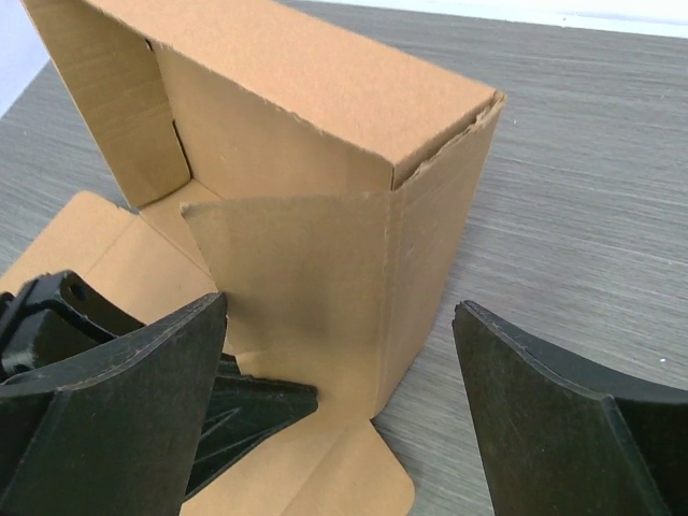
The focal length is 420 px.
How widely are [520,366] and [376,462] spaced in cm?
19.3

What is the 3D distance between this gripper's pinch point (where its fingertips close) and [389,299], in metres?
0.03

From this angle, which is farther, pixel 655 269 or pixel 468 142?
pixel 655 269

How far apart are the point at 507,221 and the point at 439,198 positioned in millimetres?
170

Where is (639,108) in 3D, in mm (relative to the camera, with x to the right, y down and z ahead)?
(224, -114, 318)

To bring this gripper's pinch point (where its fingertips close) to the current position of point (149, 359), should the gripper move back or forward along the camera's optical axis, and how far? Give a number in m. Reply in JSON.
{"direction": "back", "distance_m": 0.057}

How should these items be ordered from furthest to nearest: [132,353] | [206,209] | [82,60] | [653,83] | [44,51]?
[44,51]
[653,83]
[82,60]
[206,209]
[132,353]

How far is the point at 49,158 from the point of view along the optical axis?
43.6 cm

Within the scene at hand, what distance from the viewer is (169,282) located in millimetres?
343

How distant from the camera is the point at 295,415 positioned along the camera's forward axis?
0.20 metres

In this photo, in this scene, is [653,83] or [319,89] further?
[653,83]

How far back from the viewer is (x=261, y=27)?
0.588 ft

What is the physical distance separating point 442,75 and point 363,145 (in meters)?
0.05

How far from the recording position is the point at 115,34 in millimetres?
269

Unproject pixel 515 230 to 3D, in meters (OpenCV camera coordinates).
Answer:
(0.121, -0.019, 0.299)

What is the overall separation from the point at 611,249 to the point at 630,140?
9.3cm

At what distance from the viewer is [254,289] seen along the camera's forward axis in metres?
0.15

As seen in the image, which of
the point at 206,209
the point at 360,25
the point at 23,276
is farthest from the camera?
the point at 360,25

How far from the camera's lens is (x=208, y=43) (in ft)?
0.55

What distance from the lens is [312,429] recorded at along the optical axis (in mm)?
244

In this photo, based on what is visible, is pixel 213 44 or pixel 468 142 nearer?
pixel 468 142

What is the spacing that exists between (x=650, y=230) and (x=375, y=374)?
0.22 m

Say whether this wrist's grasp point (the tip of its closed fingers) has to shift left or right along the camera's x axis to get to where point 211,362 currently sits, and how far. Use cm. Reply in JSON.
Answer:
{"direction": "left", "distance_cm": 4.1}

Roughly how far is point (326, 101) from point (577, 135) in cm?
25.7

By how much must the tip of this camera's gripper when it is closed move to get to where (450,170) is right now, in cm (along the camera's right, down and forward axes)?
(4.0, -4.9, 0.0)

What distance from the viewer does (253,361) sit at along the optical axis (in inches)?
7.30

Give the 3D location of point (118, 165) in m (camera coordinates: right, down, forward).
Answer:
(-0.180, -0.074, 0.332)
